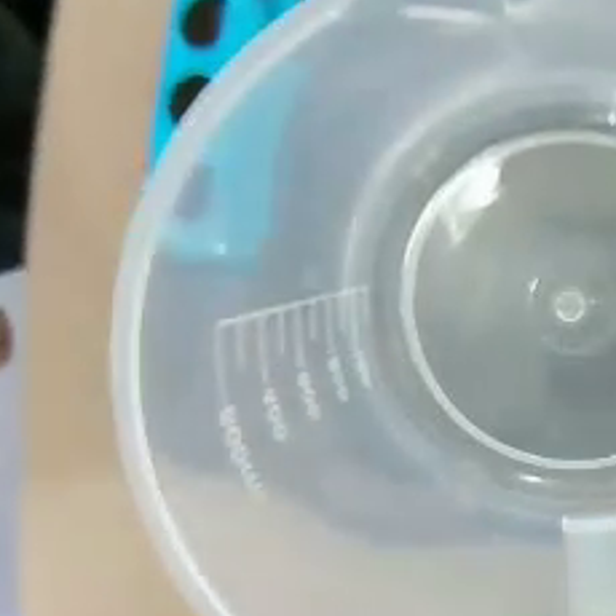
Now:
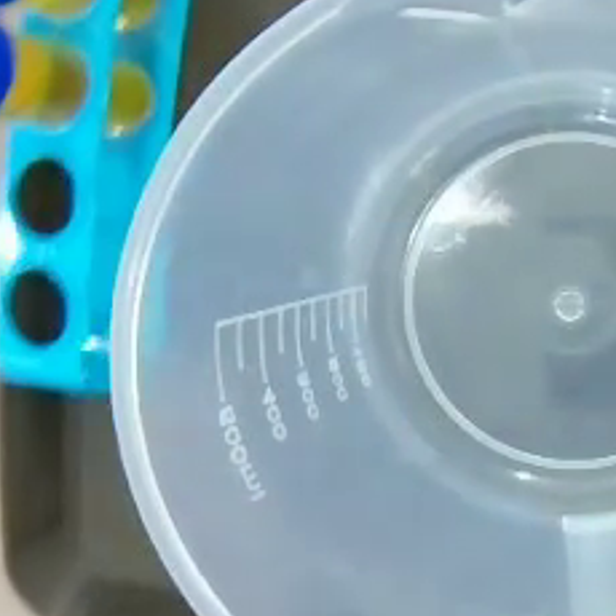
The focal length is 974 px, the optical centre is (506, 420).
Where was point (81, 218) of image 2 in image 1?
hidden
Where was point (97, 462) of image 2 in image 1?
hidden
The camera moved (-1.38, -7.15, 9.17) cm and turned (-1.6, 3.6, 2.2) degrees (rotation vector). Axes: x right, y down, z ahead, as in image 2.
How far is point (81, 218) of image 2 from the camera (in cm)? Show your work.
In image 1: hidden, so can't triangulate
Depth ~ 30.2 cm
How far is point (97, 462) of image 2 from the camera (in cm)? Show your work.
In image 1: hidden, so can't triangulate
Depth ~ 38.5 cm
